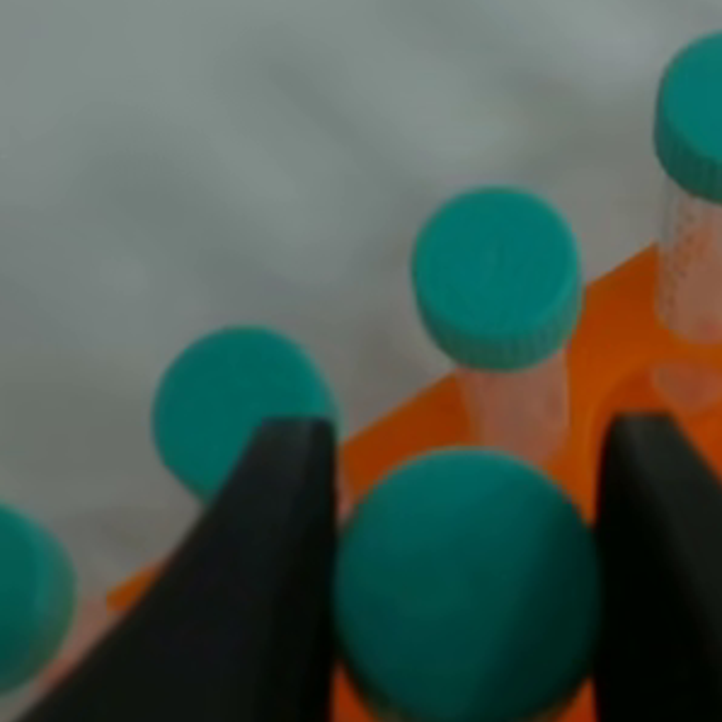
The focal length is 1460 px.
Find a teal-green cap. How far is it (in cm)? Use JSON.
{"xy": [468, 568], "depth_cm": 10.7}
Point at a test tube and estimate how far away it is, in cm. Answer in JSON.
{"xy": [495, 258], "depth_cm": 16.8}
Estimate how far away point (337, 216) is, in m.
0.31
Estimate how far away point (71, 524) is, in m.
0.28
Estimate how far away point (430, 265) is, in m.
0.17
